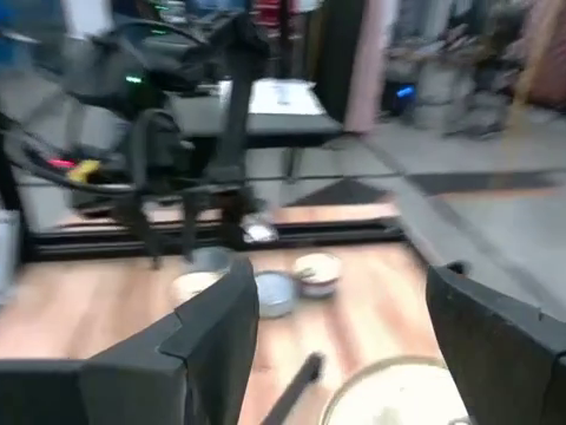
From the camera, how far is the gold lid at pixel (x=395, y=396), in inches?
Roughly 19.4 in from the viewpoint.
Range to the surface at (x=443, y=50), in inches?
Close to 188.5 in.
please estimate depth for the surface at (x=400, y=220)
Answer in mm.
888 mm from the camera.
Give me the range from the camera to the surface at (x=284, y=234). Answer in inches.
31.8 in from the camera.
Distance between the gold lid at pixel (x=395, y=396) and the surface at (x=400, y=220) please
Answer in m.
Around 0.472 m.
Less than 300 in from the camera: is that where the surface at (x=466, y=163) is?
Yes.
